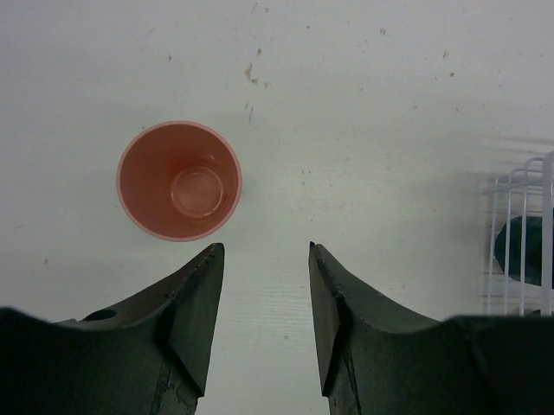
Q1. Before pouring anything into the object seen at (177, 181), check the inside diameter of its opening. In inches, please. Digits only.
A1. 3.1

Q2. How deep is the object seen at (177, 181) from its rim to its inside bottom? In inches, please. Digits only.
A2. 5.7

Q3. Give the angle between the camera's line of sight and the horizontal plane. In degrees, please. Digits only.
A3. 83

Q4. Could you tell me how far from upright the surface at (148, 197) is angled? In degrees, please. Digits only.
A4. 2

